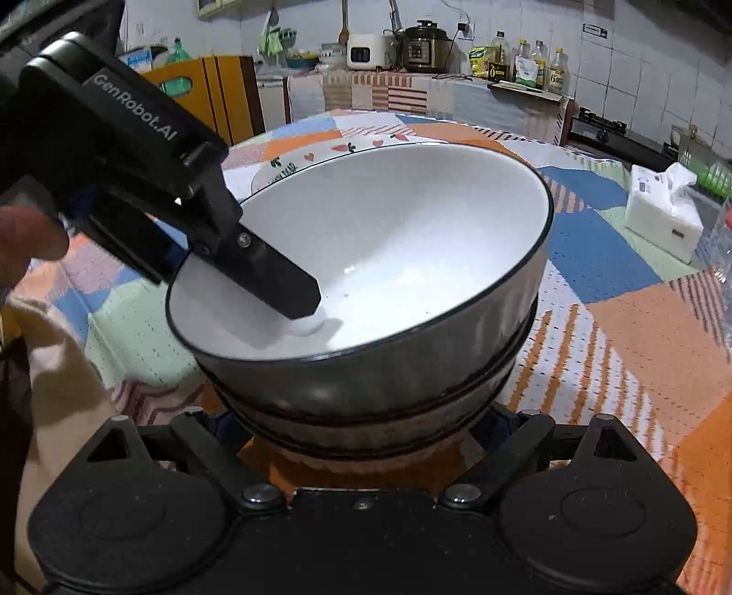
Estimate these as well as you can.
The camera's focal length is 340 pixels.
**Question:** Give me the direct distance from point (293, 62) to point (263, 54). [meters] Tell me briefly.
**Answer:** Around 0.378 m, point to point.

**Question:** How much distance separates the camera from point (293, 62), in meters? Tell me briefly.
**Answer:** Roughly 1.563 m from the viewpoint.

**Question:** Tell me the distance between point (588, 285) and point (106, 348). [meters] Tell me briefly.
**Answer:** They're about 0.359 m apart.

**Question:** What distance separates point (588, 285) from the camera, in meters? Tell me briefly.
**Answer:** Looks like 0.217 m.

